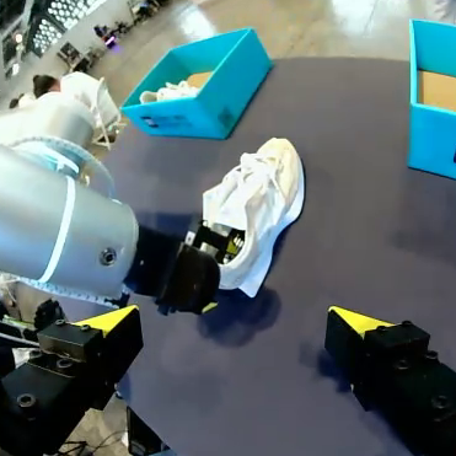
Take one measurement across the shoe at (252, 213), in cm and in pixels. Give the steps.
Actual size ≈ 13.4 cm
Edge pixels: (209, 189), (283, 230)
Size in the image = √((283 − 209)² + (230 − 189)²) = 85 px
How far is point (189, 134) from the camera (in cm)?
66.5
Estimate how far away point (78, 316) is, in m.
0.605
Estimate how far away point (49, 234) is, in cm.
15.3
